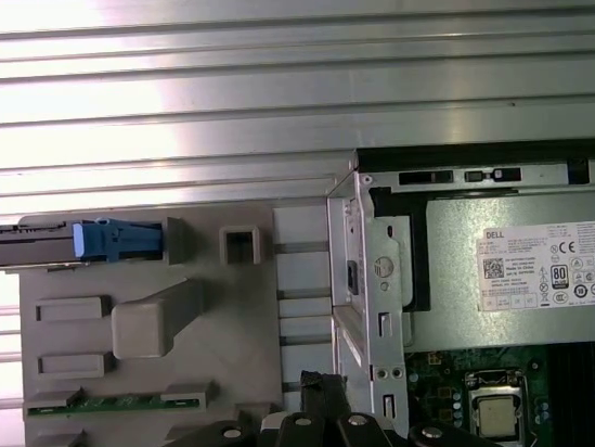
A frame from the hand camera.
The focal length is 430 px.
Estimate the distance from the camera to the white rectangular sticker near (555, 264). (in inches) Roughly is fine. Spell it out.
Nine inches.
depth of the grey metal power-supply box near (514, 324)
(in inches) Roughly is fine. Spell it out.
Eight inches.
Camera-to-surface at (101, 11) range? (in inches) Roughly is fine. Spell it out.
Fifteen inches.
